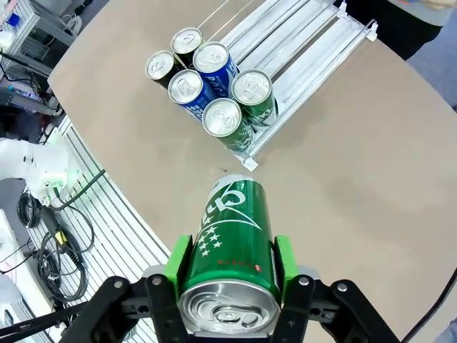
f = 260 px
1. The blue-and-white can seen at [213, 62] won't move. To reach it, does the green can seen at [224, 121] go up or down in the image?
up
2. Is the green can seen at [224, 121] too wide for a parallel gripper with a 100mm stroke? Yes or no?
no
